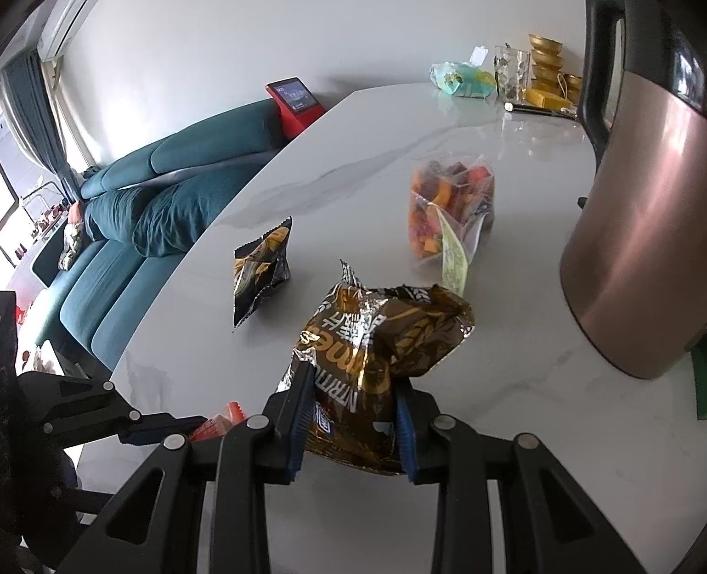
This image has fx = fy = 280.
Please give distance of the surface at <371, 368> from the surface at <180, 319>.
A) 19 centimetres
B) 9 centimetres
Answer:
A
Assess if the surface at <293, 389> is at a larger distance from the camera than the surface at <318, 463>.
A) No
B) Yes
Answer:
A
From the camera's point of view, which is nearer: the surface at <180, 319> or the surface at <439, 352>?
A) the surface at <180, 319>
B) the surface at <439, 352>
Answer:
B
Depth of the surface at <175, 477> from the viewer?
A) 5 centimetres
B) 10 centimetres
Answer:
A
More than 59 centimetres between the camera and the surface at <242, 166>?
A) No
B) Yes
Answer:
B
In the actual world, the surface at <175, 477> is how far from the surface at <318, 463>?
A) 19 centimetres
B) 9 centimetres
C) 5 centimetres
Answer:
B
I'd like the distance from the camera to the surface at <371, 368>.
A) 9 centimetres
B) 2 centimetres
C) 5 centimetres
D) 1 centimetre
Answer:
A
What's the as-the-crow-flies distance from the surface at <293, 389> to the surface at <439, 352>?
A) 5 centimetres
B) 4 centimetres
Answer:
A
